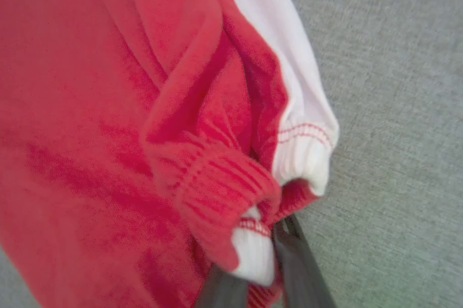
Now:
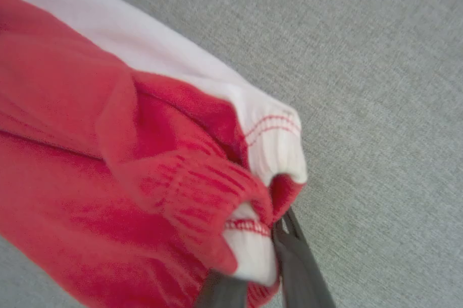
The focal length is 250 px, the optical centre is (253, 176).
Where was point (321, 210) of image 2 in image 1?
[446, 211]
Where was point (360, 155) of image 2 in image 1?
out of view
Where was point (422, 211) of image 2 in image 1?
out of view
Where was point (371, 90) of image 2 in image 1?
out of view
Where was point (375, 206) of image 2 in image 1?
out of view
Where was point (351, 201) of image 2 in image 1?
out of view
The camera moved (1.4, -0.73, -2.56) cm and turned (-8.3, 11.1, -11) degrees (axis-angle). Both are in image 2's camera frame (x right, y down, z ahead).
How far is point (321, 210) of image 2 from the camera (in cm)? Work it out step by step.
Match in image 1: (446, 211)
Lens distortion: small
Without the rotation = (446, 211) rotated by (8.3, -11.1, 11) degrees = (370, 200)
Shift in x = 370 - 321 = 49 px
Pixels from centre = 370 - 253 = 117 px
Depth = (focal length × move right - pixels from centre × move ahead) / shift = (250 × 1.4 - 117 × (-2.56)) / 49 = (350 - (-299.52)) / 49 = 649.52 / 49 = 13.3 cm
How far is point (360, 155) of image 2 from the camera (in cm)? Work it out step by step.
Match in image 1: out of view, so can't triangulate
Depth ≈ 12.7 cm
